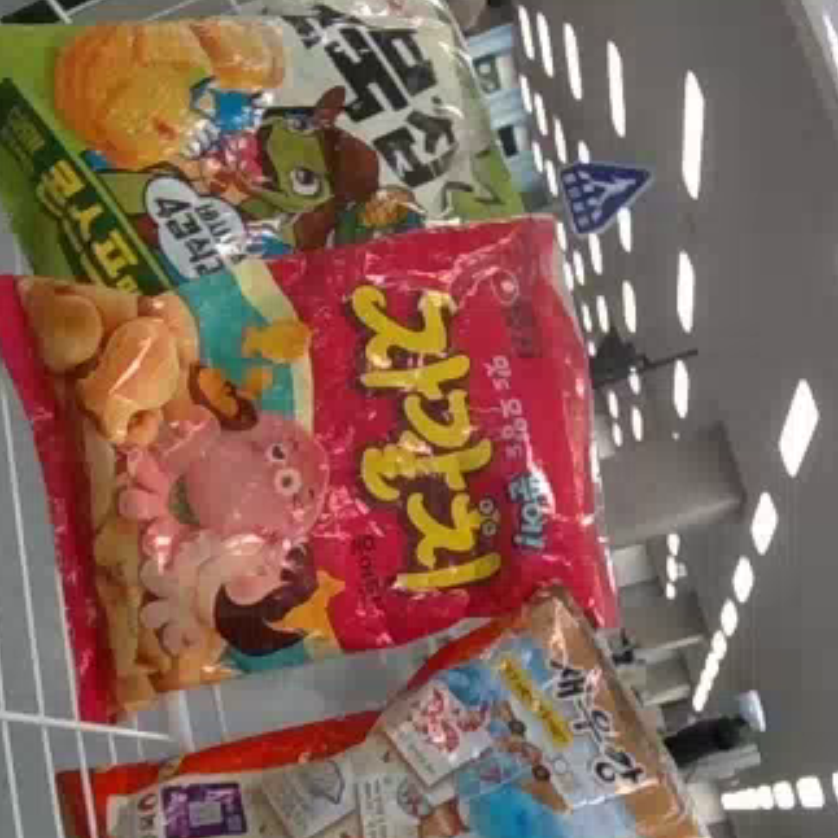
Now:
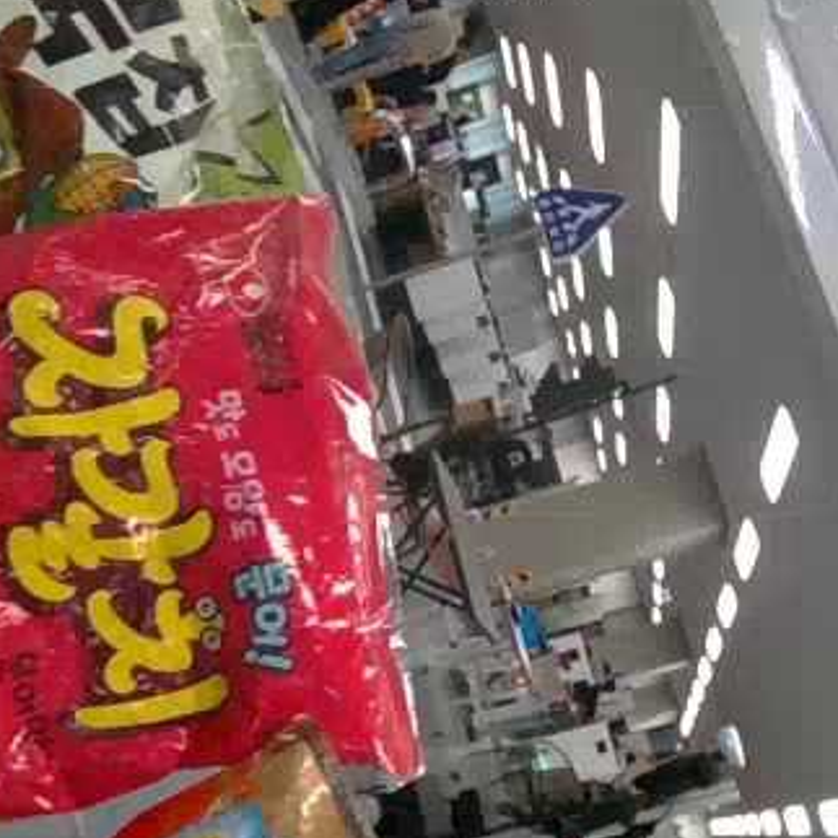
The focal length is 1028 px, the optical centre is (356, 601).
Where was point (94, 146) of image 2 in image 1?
[386, 180]
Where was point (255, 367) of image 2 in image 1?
[514, 340]
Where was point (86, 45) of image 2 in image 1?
[379, 106]
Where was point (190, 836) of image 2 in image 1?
[490, 655]
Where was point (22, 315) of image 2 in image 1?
[361, 302]
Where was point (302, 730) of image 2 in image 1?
[553, 589]
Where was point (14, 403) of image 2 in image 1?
[360, 364]
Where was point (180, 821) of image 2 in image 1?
[479, 646]
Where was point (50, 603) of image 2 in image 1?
[384, 501]
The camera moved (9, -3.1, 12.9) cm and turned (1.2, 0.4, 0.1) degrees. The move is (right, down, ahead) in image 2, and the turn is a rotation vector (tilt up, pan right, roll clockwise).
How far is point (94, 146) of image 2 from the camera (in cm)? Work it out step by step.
In image 1: (386, 180)
Lens distortion: small
Without the rotation = (386, 180) rotated by (-1.2, -0.4, -0.1) degrees = (378, 205)
Parallax in x = 378 - 94 = 284 px
Pixels from centre = 378 - 356 = 22 px
Depth = (focal length * move right - pixels from centre * move ahead) / parallax = (1028 * 9 - 22 * 12.9) / 284 = (9252 - 283.8) / 284 = 8968.2 / 284 = 31.6 cm
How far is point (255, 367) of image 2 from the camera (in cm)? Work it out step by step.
In image 1: (514, 340)
Lens distortion: small
Without the rotation = (514, 340) rotated by (-1.2, -0.4, -0.1) degrees = (505, 363)
Parallax in x = 505 - 255 = 250 px
Pixels from centre = 505 - 356 = 149 px
Depth = (focal length * move right - pixels from centre * move ahead) / parallax = (1028 * 9 - 149 * 12.9) / 250 = (9252 - 1922.1) / 250 = 7329.9 / 250 = 29.3 cm
